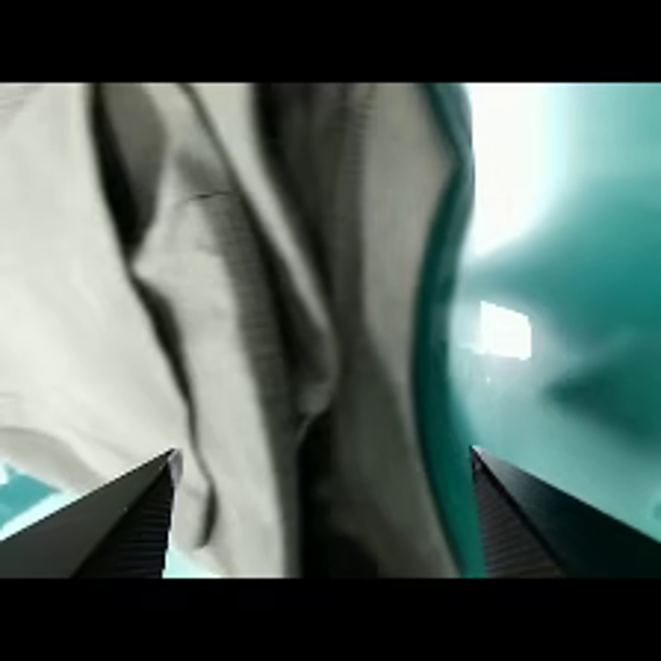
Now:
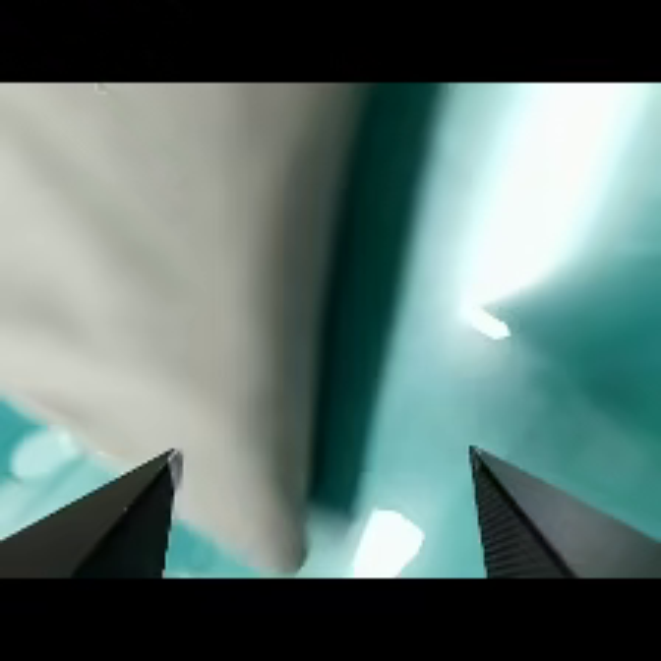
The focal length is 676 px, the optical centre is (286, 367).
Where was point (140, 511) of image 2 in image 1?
on the gripper
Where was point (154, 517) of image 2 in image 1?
on the gripper
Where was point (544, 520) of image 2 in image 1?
on the gripper
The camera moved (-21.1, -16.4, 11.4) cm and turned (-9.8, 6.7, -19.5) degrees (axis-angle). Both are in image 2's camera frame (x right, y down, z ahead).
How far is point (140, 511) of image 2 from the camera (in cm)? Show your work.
Match in image 1: it moves with the camera, so can't triangulate
Estimated depth ≈ 14.1 cm
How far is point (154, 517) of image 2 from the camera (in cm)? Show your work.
Match in image 1: it moves with the camera, so can't triangulate
Estimated depth ≈ 15.1 cm
